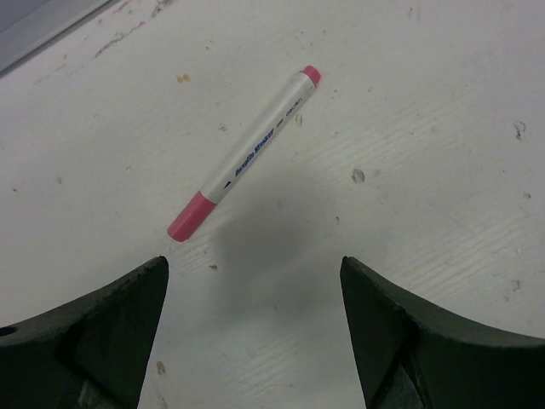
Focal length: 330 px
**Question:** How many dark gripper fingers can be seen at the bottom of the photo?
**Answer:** two

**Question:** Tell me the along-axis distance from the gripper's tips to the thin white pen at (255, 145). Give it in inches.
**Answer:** 2.6

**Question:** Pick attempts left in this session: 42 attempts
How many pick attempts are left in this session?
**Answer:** 42 attempts

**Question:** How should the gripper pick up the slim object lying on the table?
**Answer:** Close the fingers gently across the middle of its barrel, gripping from the two long sides.

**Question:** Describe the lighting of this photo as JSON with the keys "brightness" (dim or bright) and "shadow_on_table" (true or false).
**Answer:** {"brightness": "dim", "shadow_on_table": true}

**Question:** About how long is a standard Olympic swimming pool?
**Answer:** An Olympic swimming pool is 50 metres long.

